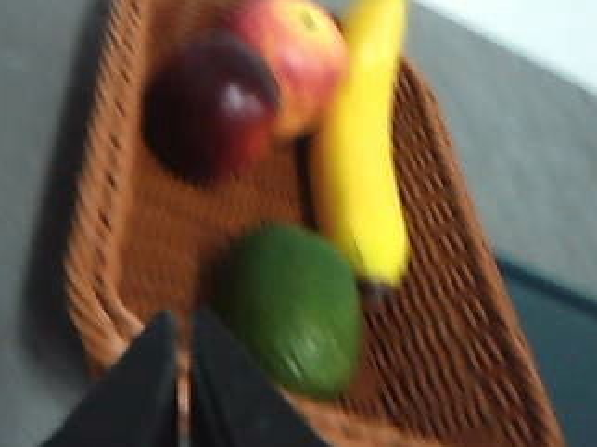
Q: Compared to the banana, is the dark-green avocado down or up on screen?
A: down
Q: Across the image, toward the banana, which way does the brown wicker basket near (466, 429) need to go? Left or right?
A: left
Q: In image terms, is the needed movement of the dark-green avocado to the left or to the right to align it with the gripper?
A: left
Q: Does a forward translation of 130 millimetres leave the gripper's fingertips short of the point level with the brown wicker basket near (466, 429)? Return a boolean.
A: true
Q: Is it true that advancing the gripper 70 millimetres would make its fingertips overshoot the dark-green avocado? Return a boolean.
A: false
Q: Which way in the image, up or down, should the robot move the brown wicker basket near (466, 429) to put it at the banana?
A: up
